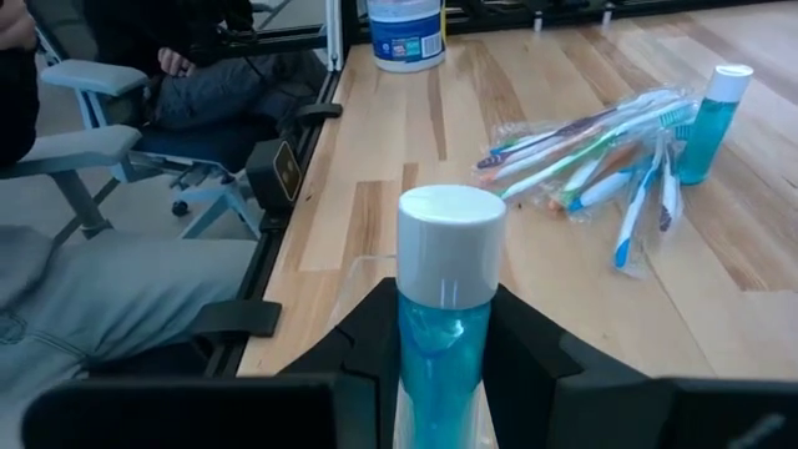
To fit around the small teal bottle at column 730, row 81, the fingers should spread 0.02 metres.
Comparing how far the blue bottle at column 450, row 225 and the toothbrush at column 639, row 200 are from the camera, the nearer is the blue bottle.
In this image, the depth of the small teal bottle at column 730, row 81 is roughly 0.28 metres.
